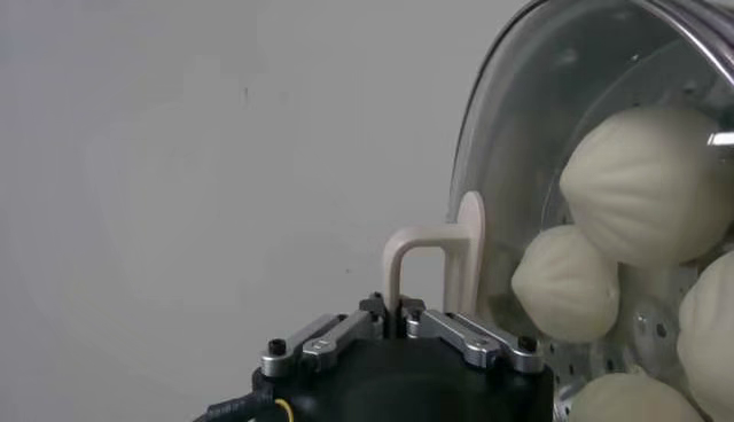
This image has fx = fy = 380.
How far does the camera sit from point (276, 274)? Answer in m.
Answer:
Approximately 0.500 m
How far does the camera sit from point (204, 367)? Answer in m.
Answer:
Approximately 0.512 m
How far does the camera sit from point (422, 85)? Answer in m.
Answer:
Approximately 0.478 m
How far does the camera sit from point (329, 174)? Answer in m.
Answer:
Approximately 0.488 m
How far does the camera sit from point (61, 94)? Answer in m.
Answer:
Approximately 0.482 m
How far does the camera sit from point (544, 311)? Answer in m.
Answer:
Approximately 0.239 m
